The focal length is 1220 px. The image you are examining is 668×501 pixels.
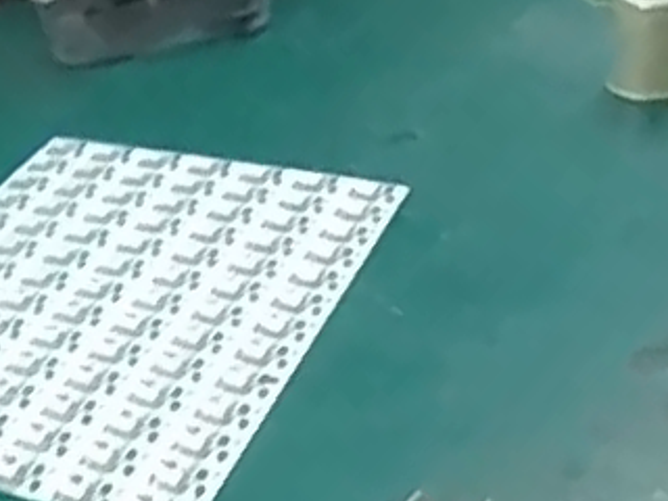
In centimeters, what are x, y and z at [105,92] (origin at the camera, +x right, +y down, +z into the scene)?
(-16.5, -11.4, 86.9)

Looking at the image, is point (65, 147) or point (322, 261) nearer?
point (322, 261)

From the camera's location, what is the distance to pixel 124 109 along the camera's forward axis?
2.798ft

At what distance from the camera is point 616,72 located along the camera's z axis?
78.9 cm

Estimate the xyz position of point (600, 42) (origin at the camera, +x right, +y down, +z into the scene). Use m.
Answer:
(0.175, -0.138, 0.833)

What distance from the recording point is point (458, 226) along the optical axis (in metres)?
0.682

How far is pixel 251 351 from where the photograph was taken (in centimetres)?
59.1

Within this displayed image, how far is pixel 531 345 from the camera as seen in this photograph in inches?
23.22

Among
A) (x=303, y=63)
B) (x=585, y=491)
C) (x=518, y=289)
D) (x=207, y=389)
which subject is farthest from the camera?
(x=303, y=63)

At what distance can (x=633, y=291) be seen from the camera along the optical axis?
0.611m

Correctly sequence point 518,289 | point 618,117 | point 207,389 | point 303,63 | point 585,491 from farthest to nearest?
point 303,63 → point 618,117 → point 518,289 → point 207,389 → point 585,491

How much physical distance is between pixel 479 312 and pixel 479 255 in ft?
0.155

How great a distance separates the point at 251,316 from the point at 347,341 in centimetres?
5.0

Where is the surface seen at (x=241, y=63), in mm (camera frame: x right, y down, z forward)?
(-68, -138, 895)

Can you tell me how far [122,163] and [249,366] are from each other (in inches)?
9.07

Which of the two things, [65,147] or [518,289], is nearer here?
[518,289]

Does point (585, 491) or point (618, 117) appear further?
point (618, 117)

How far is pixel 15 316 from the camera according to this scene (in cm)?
63.0

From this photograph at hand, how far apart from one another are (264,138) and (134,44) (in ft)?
0.549

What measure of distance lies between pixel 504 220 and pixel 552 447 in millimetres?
177

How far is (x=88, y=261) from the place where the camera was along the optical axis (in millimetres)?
670

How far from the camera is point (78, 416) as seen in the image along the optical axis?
558mm

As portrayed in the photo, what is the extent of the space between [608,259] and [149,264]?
242 millimetres
